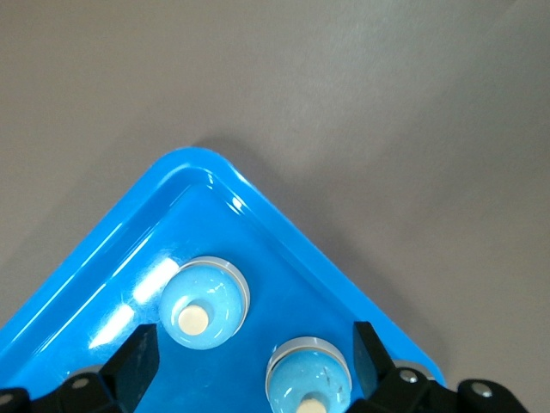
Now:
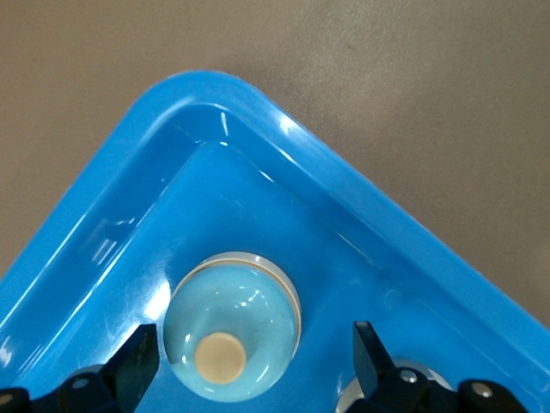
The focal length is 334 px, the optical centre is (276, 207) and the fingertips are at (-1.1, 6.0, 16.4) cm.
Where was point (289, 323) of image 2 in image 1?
[238, 304]
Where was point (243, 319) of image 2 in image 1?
[209, 299]
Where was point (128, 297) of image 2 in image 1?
[138, 279]
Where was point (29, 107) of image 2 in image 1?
[81, 147]
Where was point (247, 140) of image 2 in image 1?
[224, 190]
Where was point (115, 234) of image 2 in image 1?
[134, 238]
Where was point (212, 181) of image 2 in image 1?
[200, 209]
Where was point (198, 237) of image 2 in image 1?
[188, 245]
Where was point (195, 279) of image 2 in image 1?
[183, 272]
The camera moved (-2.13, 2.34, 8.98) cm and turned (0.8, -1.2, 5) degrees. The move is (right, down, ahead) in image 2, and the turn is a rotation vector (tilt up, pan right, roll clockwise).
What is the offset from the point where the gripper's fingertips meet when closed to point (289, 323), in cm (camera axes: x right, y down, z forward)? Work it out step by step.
In image 1: (238, 304)
Lens distortion: small
Corrected for the turn = (238, 304) rotated by (-0.8, 1.2, -5) degrees = (254, 312)
Shift in x = 254 − 289 = -35 px
Pixels from centre = 254 − 276 = -22 px
Depth = (focal length × move right − pixels from centre × move ahead) ÷ shift = (334 × (-2.13) − (-22) × 8.98) ÷ (-35) = (-711.42 − (-197.56)) ÷ (-35) = -513.86 ÷ (-35) = 14.7 cm
Right of the camera = (x − centre x) × depth ÷ focal length = (289 − 276) × 14.7 ÷ 334 = 0.6 cm
Down from the camera = (y − centre y) × depth ÷ focal length = (323 − 207) × 14.7 ÷ 334 = 5.1 cm
Offset = (right, down, depth) − fingertips = (0.6, 5.1, 14.7) − (-1.1, 6.0, 16.4) = (1.7, -0.9, -1.7) cm
Between the fingers? maybe
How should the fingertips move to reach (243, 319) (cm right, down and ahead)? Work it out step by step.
In image 1: (209, 299)
Lens distortion: small
Corrected for the turn = (209, 299) rotated by (-0.8, 1.2, -5) degrees = (224, 309)
Shift in x = 224 − 243 = -19 px
Pixels from centre = 224 − 276 = -52 px
Depth = (focal length × move right − pixels from centre × move ahead) ÷ shift = (334 × (-2.13) − (-52) × 8.98) ÷ (-19) = (-711.42 − (-466.96)) ÷ (-19) = -244.46 ÷ (-19) = 12.9 cm
Right of the camera = (x − centre x) × depth ÷ focal length = (243 − 276) × 12.9 ÷ 334 = -1.3 cm
Down from the camera = (y − centre y) × depth ÷ focal length = (319 − 207) × 12.9 ÷ 334 = 4.3 cm
Offset = (right, down, depth) − fingertips = (-1.3, 4.3, 12.9) − (-1.1, 6.0, 16.4) = (-0.2, -1.7, -3.5) cm
Between the fingers? no
